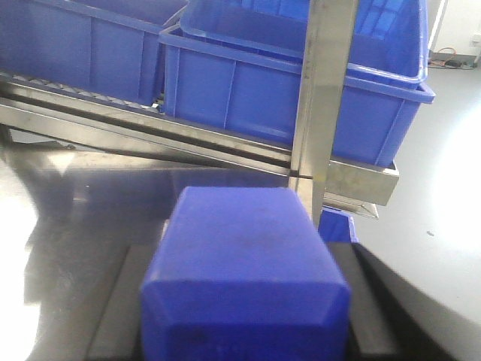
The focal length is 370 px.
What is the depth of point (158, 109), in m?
0.744
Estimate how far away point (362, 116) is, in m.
0.642
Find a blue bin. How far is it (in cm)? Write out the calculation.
Pixel: (244, 283)
Edges: (146, 274), (340, 274)
Span in pixels = 340 - 146 = 194 px
True span ≈ 3.9 cm
Distance from the camera = focal length × true span / span in pixels = 370 × 3.9 / 194 = 7.4 cm
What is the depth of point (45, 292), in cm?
40.3
